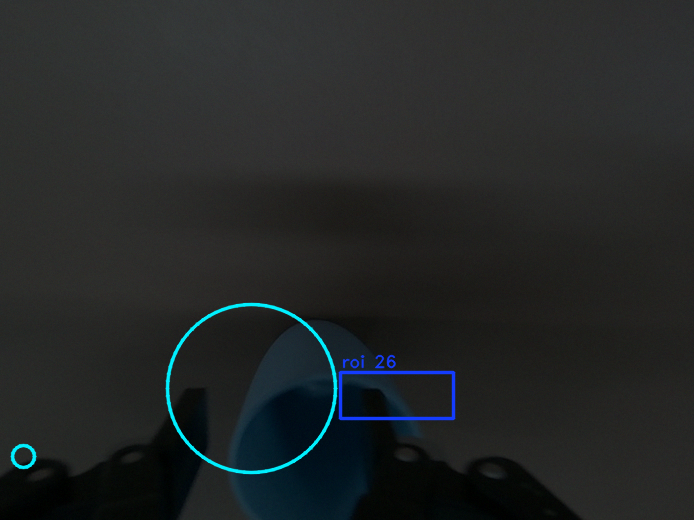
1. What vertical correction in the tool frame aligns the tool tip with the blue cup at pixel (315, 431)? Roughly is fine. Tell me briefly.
About 54 millimetres down.
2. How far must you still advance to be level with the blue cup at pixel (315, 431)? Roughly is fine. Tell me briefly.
The blue cup at pixel (315, 431): 89 millimetres.
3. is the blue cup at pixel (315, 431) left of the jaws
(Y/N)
N
